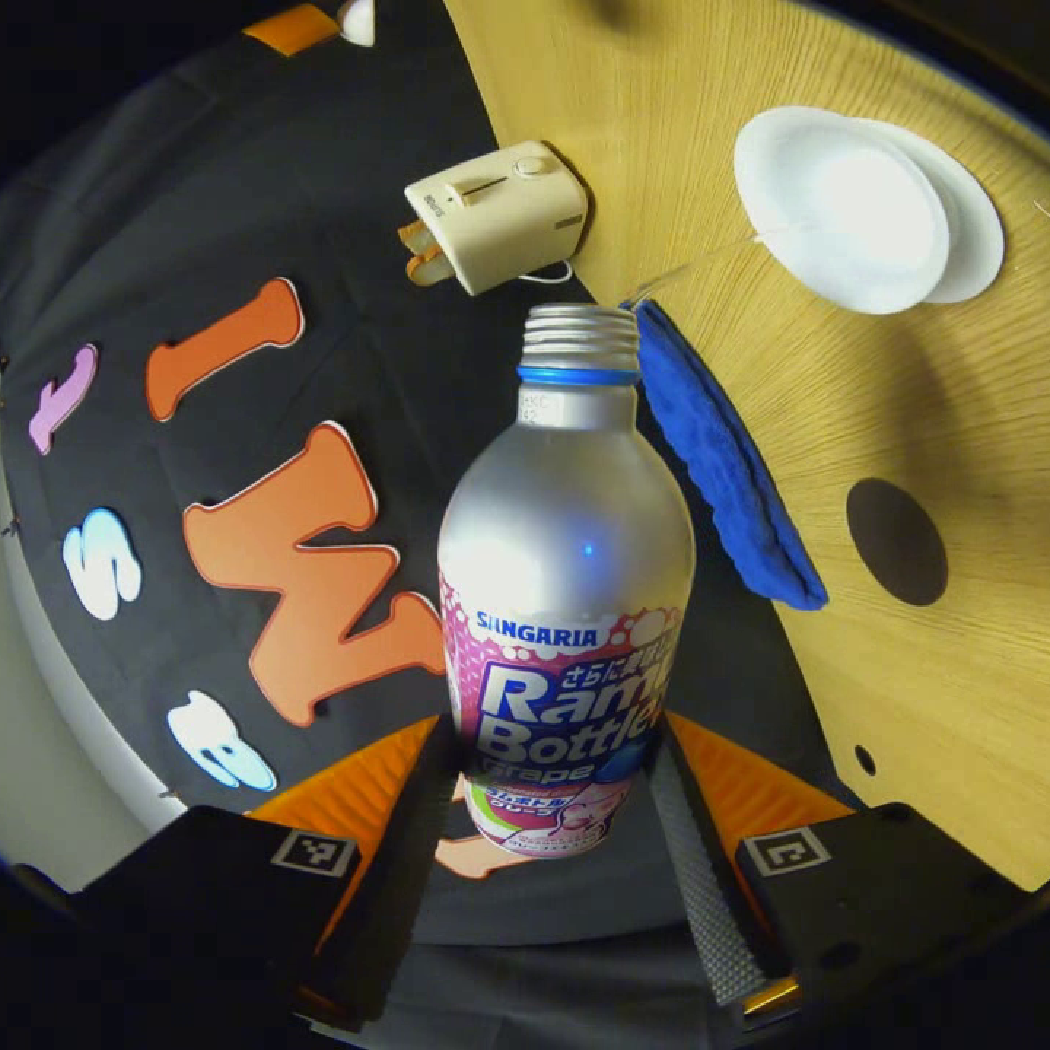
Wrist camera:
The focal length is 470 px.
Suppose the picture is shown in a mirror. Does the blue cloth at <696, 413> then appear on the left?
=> yes
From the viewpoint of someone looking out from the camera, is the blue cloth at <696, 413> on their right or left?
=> right
